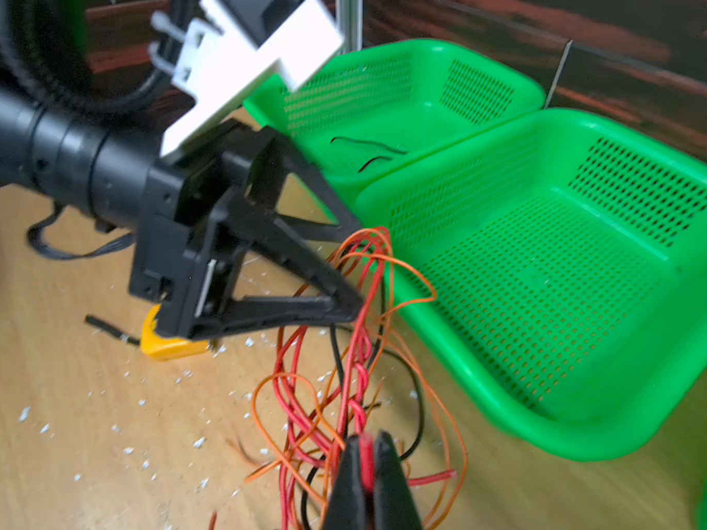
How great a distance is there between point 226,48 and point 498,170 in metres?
0.37

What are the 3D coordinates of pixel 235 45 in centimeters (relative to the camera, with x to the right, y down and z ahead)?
(-4.6, -8.1, 13.5)

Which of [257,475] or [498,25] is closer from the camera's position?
[257,475]

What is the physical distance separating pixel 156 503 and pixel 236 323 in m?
0.18

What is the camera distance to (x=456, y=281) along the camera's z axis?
14.88 inches

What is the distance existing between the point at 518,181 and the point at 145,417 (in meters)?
0.48

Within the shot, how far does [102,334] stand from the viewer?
0.35 meters

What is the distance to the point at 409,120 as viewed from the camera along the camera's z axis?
592mm

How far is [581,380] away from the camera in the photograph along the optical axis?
308 mm

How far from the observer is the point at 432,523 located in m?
0.25

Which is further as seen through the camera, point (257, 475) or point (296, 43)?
point (257, 475)

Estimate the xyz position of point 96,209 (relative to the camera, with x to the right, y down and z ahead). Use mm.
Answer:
(-122, -25, 170)

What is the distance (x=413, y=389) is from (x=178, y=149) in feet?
0.84

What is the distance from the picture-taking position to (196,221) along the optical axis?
0.522 ft

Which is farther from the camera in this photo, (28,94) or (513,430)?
(513,430)

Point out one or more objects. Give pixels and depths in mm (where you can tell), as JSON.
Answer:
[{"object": "thin red wire", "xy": [359, 377]}, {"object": "wooden worktop", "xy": [46, 431], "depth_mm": 297}]

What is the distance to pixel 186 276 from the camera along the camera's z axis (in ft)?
0.52

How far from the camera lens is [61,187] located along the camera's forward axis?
0.537 ft
